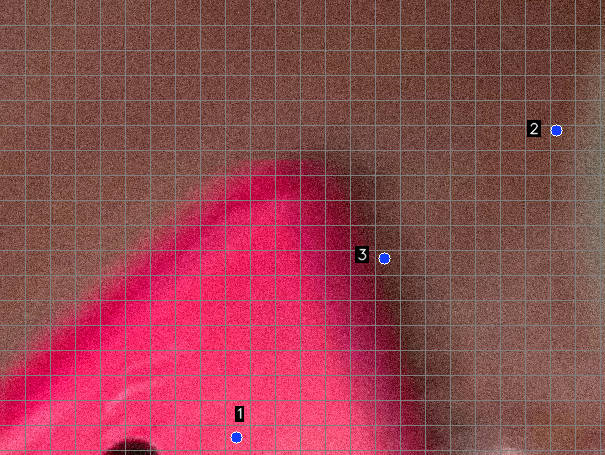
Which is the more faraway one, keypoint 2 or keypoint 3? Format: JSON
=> {"estimate": "keypoint 3"}
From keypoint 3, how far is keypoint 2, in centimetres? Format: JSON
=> {"estimate_cm": 9.2}
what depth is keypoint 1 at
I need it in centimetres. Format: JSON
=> {"estimate_cm": 45.4}
